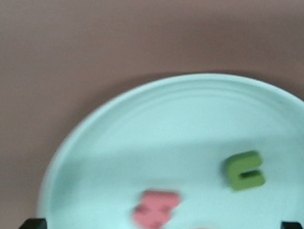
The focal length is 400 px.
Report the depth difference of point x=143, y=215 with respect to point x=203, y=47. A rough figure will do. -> ~36 millimetres
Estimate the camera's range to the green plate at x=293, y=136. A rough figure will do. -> ~250 millimetres
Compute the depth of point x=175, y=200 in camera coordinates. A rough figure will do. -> ~269 millimetres
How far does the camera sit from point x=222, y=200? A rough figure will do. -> ~272 millimetres
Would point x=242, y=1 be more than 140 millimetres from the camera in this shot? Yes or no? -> Yes
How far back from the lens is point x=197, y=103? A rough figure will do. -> ~244 millimetres
